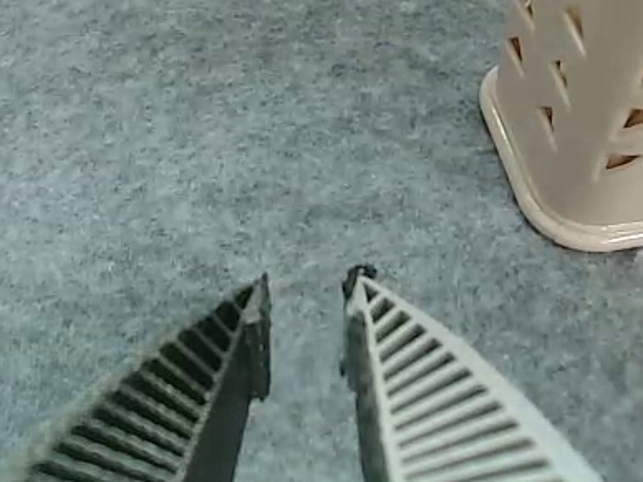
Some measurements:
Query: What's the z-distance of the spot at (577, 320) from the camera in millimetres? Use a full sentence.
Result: The depth at the spot at (577, 320) is 192 millimeters.
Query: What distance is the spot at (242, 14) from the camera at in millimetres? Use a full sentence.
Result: The z-distance from the camera to the spot at (242, 14) is 263 millimeters.
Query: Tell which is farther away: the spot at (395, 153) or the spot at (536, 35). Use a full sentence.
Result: Between the spot at (395, 153) and the spot at (536, 35), the greater distance from the camera belongs to the spot at (395, 153).
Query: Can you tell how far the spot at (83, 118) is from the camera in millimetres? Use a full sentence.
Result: The depth of the spot at (83, 118) is 238 millimeters.
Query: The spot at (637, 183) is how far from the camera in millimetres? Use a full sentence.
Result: In this image, the depth of the spot at (637, 183) is roughly 183 millimeters.
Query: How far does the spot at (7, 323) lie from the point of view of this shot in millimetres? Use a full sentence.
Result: The spot at (7, 323) lies at roughly 198 millimeters from the camera.
